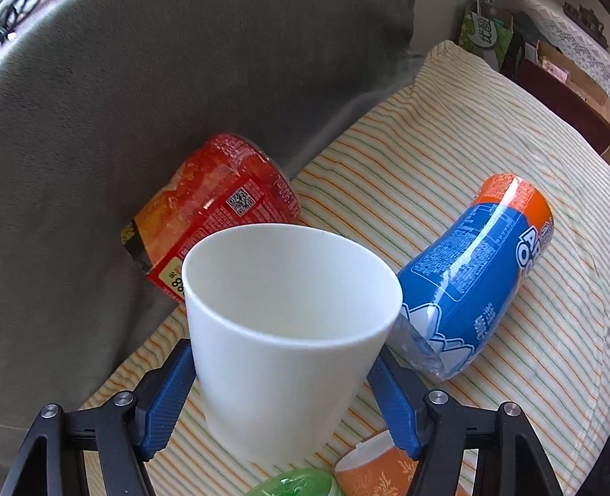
true distance the spot at x=65, y=129 to the white paper cup at pixel x=286, y=330 (inches): 5.8
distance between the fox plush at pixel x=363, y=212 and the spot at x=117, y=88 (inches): No fox plush visible
3D dist the spot at x=368, y=82 to the spot at x=259, y=263 (inches): 10.1
straight-line distance the spot at x=459, y=118 to the orange patterned cup at pixel x=393, y=492 (inches): 11.1
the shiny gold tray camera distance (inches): Not in view
Euclidean distance the spot at x=368, y=446 to the spot at x=201, y=265 (inches): 4.5
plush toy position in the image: Not in frame
